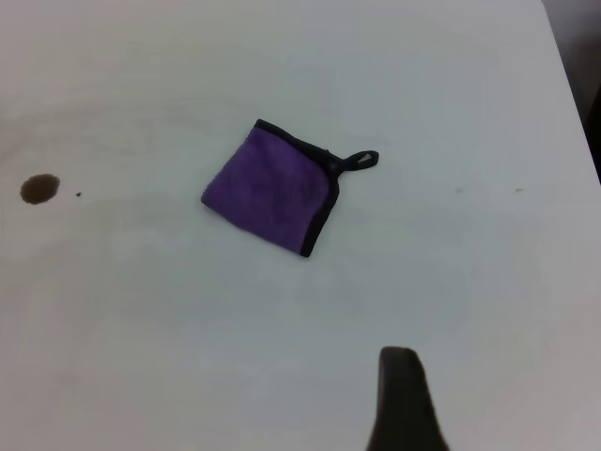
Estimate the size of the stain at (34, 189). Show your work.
Real size ≈ 3.4 cm
Edge pixels: (21, 189), (57, 189)
Size in the image = 57 - 21 = 36 px
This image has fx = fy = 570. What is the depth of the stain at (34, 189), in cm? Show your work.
Depth = focal length * real size / size in the image = 570 * 3.4 / 36 = 53.8 cm
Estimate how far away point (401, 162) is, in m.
0.586
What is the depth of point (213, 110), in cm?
61.4
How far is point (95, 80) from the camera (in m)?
0.630
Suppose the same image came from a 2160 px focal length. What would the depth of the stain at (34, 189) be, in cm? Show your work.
Depth = focal length * real size / size in the image = 2160 * 3.4 / 36 = 204.0 cm
